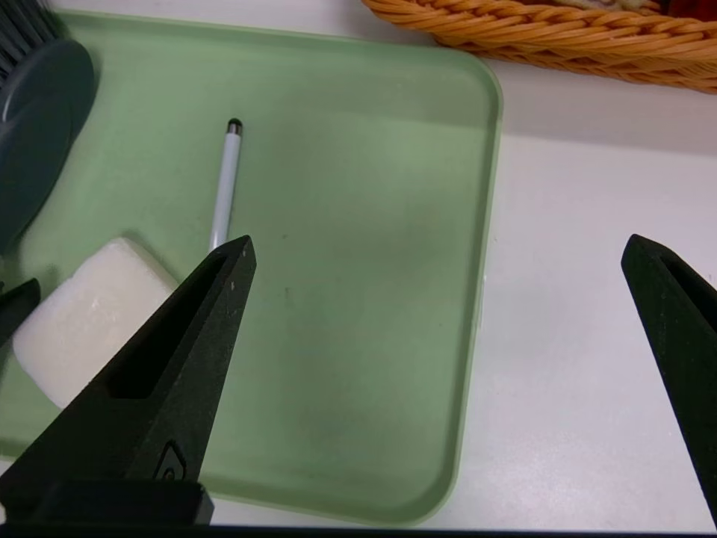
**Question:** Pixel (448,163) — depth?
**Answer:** Depth: 29.1 centimetres.

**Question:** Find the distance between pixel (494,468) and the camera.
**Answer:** It's about 26.1 centimetres away.

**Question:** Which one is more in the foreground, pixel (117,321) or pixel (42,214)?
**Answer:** The nearer one is pixel (117,321).

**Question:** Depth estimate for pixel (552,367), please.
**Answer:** Maybe 26.7 centimetres.

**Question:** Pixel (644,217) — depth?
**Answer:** Around 27.7 centimetres.

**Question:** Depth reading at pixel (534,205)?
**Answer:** 28.7 centimetres.

